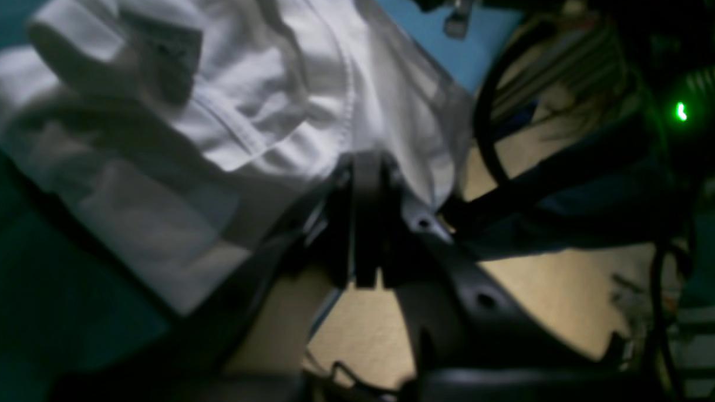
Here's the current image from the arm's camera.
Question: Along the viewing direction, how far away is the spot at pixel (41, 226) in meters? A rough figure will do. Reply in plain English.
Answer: That's 0.17m.

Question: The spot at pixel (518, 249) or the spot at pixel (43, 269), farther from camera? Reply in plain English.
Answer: The spot at pixel (518, 249) lies farther out.

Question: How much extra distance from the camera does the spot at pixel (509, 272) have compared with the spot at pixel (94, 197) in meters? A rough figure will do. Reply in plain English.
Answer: 1.15m farther.

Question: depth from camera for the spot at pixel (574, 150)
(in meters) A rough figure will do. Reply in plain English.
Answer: The depth is 0.70m.

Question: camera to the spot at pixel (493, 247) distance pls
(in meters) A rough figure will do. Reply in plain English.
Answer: Close to 0.96m.

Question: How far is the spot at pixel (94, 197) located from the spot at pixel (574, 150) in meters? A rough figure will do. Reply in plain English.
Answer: Around 0.83m.

